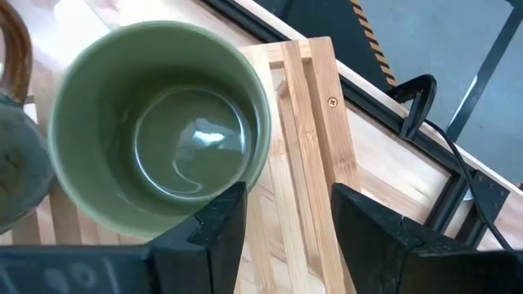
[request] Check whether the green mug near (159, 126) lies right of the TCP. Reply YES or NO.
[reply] NO.
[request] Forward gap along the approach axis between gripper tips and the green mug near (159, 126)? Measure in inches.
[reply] 2.5in.
